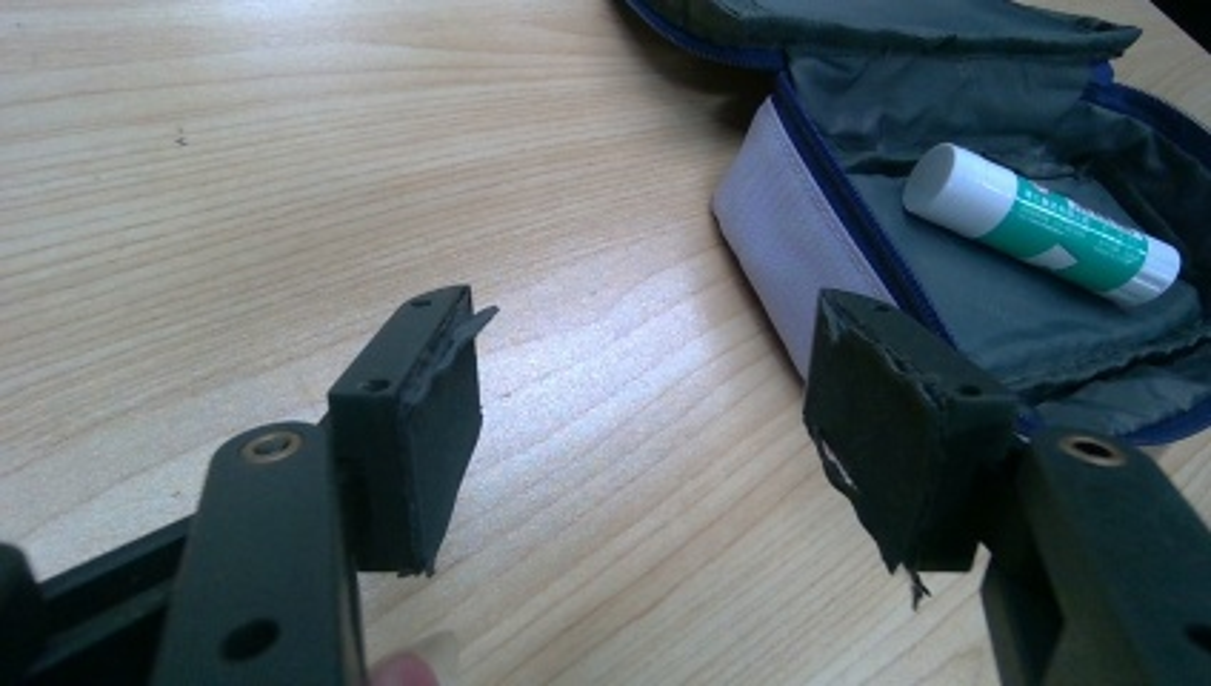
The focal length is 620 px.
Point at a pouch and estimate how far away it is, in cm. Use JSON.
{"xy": [981, 75], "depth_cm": 23.1}
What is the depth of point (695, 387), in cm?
16.6
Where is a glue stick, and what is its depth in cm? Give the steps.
Location: (963, 192)
Edges: (915, 171), (1169, 283)
Size in pixels = √((1169 - 915)² + (283 - 171)²) = 278 px
Actual size ≈ 9.9 cm
Depth = focal length × actual size / size in pixels = 620 × 9.9 / 278 = 22.1 cm
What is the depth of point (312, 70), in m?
0.177
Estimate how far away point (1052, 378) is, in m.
0.195
